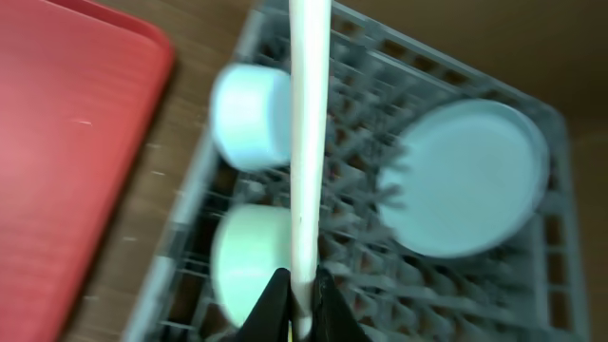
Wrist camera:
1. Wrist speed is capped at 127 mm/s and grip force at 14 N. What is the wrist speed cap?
127 mm/s
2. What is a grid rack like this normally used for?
Holding or draining dishes
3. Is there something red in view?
Yes, there is a red object at the left.
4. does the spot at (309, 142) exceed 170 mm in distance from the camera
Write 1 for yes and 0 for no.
0
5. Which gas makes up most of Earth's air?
Nitrogen
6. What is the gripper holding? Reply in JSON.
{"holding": "long white stick-like object"}
